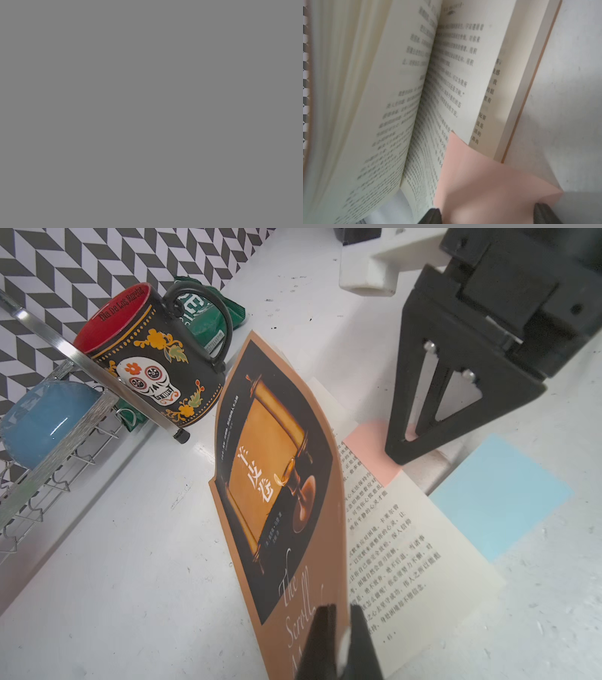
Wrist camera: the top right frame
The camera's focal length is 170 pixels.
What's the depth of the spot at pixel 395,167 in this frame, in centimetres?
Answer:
It's about 15 cm away.
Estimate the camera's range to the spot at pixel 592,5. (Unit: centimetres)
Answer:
7 cm from the camera.
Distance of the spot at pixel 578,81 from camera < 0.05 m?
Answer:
nope
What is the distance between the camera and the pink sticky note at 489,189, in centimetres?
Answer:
Roughly 9 cm.
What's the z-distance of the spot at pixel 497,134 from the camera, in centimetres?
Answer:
About 10 cm from the camera.
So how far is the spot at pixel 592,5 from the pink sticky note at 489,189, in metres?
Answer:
~0.10 m
